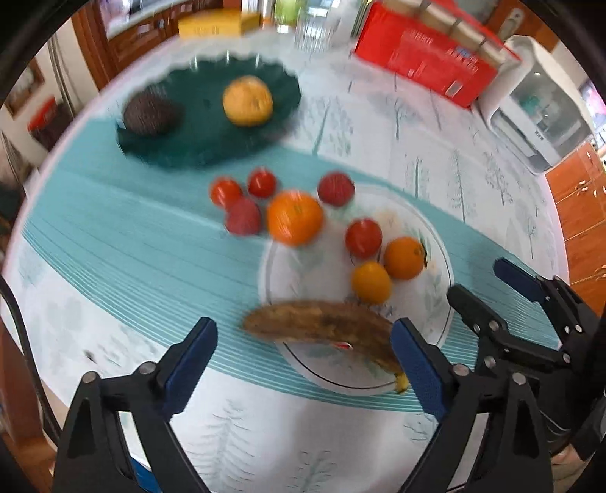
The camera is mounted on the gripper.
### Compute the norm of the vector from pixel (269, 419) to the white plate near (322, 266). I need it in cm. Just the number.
14

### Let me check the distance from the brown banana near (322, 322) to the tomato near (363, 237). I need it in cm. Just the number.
8

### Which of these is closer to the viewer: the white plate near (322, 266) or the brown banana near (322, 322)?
brown banana

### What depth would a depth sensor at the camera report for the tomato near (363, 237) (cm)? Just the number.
19

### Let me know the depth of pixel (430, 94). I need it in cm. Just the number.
34

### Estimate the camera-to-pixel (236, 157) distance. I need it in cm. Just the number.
22

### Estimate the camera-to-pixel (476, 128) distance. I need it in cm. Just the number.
34

